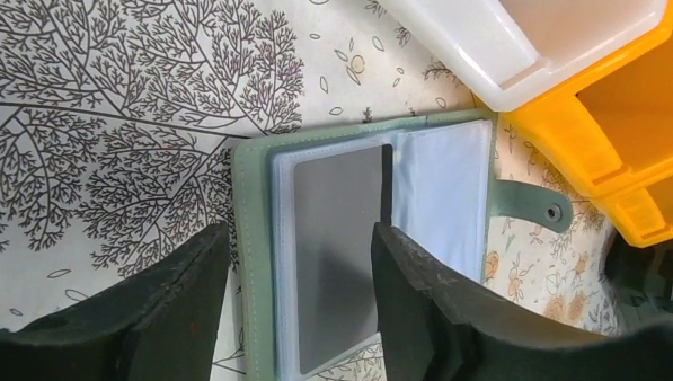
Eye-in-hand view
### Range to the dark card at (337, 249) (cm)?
19 centimeters.

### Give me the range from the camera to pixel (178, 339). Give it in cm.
9 centimeters.

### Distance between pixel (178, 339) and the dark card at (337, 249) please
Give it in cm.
11 centimeters.

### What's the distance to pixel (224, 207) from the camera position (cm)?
17 centimeters.

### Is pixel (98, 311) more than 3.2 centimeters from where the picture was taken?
Yes.

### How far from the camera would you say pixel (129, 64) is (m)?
0.14 meters.

